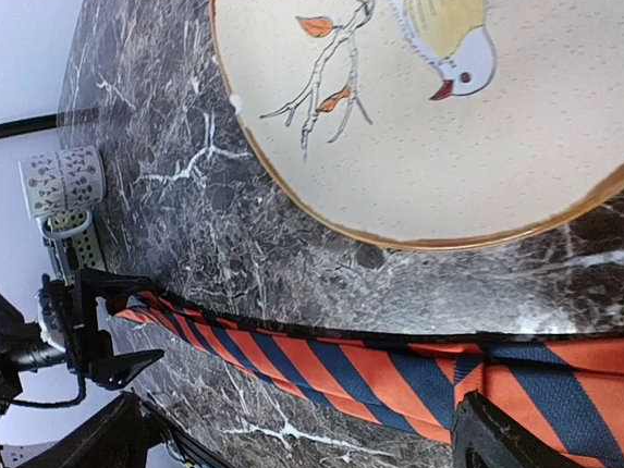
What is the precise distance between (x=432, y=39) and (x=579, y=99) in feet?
0.17

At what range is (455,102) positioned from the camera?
0.361ft

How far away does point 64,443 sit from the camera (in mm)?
61

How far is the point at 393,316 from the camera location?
16.6 cm

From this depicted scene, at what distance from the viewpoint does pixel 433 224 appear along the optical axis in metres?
0.11

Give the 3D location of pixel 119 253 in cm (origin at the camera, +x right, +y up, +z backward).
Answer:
(-28.4, -2.9, -50.0)

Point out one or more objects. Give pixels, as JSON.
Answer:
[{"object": "tie", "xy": [395, 377]}]

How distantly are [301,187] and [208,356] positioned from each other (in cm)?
25.2

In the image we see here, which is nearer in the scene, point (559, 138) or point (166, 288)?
point (559, 138)

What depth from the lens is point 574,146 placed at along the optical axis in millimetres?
81

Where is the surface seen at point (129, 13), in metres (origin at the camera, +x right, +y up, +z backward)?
(-0.183, 0.223, -0.299)

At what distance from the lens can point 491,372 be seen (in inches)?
5.01

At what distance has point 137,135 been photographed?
1.108ft

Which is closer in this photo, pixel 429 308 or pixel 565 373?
pixel 565 373

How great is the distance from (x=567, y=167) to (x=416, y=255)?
0.252 ft

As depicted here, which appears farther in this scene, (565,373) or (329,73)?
(329,73)

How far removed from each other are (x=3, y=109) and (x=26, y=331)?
65.6 cm

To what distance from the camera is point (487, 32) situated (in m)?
0.10
